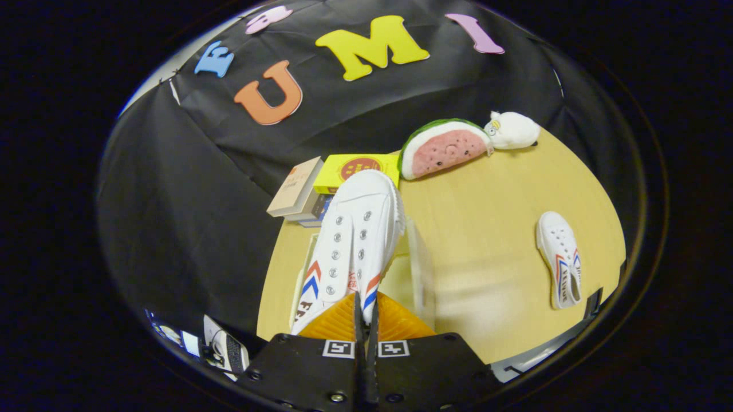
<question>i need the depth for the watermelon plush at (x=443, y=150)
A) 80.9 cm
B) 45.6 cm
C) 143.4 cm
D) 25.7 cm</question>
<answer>B</answer>
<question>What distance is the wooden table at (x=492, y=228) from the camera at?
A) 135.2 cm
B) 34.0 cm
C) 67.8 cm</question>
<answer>B</answer>
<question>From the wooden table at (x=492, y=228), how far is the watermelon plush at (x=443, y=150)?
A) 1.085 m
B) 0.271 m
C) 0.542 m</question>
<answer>B</answer>
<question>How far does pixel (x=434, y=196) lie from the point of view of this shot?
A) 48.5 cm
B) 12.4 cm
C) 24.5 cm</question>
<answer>A</answer>
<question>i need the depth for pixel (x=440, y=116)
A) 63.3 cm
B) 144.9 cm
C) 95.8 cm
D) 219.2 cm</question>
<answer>A</answer>
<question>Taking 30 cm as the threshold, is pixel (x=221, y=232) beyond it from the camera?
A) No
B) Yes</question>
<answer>B</answer>
